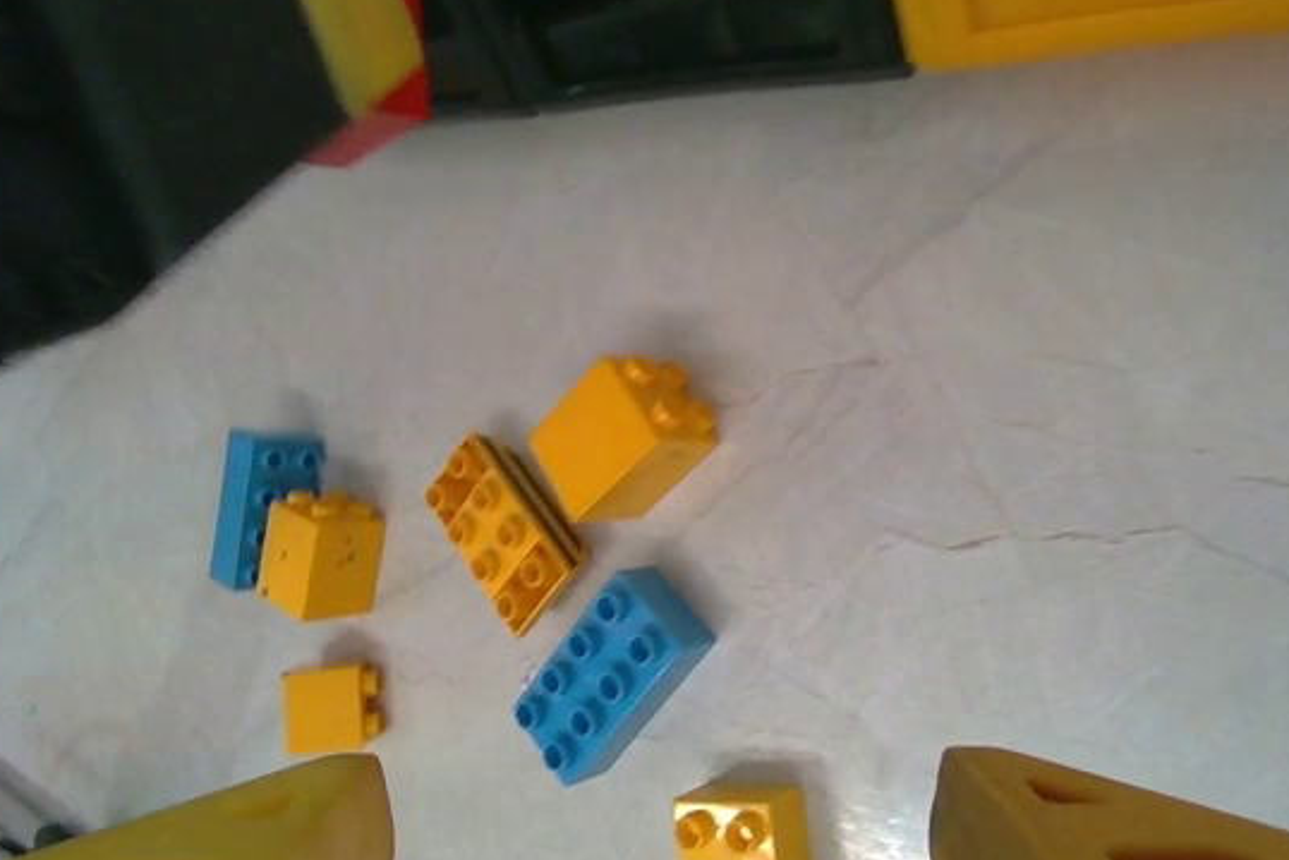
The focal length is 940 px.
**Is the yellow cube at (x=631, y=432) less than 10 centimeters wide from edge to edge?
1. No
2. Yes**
2

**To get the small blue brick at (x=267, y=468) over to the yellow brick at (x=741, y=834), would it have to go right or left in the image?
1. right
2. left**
1

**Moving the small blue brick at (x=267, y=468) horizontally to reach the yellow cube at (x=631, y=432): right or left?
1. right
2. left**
1

